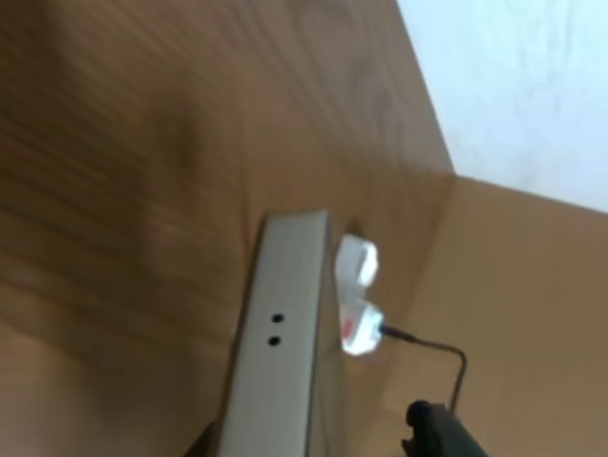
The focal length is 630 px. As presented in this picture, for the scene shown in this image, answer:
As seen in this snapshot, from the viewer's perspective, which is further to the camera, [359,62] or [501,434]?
[501,434]

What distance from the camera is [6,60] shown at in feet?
0.765

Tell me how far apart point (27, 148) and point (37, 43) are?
4.1 cm

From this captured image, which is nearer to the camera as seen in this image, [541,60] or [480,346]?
[541,60]

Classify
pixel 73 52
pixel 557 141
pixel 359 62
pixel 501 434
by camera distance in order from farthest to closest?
pixel 501 434 > pixel 557 141 > pixel 359 62 > pixel 73 52

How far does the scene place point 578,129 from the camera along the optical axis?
69.6 centimetres

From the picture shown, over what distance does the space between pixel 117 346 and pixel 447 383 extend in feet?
2.307

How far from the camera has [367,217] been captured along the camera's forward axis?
68.1 centimetres

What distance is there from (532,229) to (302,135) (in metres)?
0.626

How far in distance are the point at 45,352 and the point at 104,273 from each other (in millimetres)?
45

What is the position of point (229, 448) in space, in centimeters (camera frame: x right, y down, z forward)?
(-0.9, 2.6, 7.4)

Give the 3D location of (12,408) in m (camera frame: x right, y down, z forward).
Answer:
(-0.129, 0.080, 0.289)

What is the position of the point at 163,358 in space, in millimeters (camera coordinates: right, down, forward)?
(-84, 79, 390)

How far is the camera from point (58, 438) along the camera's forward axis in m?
0.324

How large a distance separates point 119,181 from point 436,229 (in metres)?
0.779

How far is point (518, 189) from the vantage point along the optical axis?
986 millimetres

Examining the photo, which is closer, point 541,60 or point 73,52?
point 73,52

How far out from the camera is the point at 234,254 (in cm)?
43.3

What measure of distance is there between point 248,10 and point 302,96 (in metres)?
0.102

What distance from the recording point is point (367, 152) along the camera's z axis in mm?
620

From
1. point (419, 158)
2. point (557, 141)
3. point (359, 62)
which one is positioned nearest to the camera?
point (359, 62)

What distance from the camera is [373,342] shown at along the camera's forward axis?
0.602m

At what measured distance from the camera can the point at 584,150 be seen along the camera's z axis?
0.746m
